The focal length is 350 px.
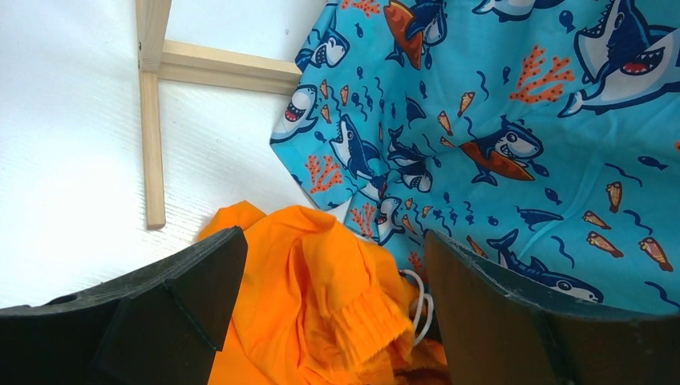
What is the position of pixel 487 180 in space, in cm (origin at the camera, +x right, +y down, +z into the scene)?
(13.2, -1.5, 32.1)

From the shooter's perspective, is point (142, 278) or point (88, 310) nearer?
point (88, 310)

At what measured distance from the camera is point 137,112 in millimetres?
288

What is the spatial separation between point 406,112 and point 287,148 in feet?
0.410

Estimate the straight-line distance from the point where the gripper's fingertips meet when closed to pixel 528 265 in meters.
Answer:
0.185

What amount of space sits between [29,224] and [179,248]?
3.85 inches

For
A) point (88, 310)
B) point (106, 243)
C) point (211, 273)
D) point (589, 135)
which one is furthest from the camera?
point (106, 243)

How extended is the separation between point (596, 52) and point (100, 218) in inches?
14.51

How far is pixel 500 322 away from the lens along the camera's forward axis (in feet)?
0.242

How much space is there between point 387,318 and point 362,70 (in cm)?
23.5

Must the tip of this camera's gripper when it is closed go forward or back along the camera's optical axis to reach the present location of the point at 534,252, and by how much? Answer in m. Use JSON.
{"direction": "forward", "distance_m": 0.109}

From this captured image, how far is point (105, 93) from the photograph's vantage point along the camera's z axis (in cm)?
27.7

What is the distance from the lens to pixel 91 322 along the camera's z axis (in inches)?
2.40

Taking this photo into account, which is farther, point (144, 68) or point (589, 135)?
point (144, 68)

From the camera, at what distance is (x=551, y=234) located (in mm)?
255

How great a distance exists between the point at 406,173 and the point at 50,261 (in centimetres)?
32.0

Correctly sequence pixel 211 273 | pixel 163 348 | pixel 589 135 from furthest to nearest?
pixel 589 135 → pixel 211 273 → pixel 163 348

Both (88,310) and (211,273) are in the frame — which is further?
(211,273)

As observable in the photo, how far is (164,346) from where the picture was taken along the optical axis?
85mm

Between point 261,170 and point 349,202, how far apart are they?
0.102 m

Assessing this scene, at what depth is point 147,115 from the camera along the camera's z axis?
272 mm

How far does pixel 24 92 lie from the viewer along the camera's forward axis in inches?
9.83

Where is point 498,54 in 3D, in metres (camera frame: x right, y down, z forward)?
(0.121, -0.112, 0.273)

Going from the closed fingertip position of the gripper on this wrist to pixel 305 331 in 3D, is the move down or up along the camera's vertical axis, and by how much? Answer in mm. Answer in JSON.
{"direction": "down", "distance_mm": 91}

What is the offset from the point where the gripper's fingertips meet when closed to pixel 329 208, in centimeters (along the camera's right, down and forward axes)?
(-1.1, -0.5, 21.2)

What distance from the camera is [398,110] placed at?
0.363 metres

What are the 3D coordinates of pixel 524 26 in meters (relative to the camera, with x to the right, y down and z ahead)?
(0.133, -0.126, 0.256)
